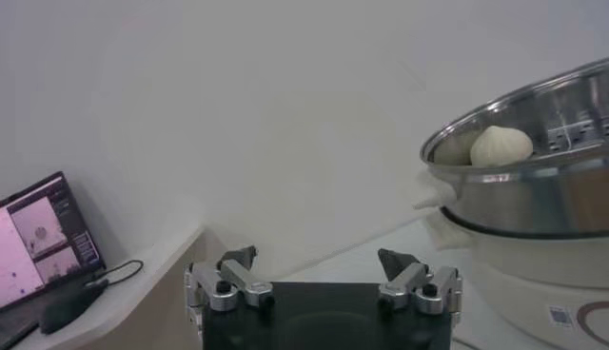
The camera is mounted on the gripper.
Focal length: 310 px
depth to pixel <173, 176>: 73.1 centimeters
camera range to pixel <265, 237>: 74.4 centimeters
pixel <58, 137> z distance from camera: 73.0 centimeters
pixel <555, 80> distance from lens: 41.9 centimeters
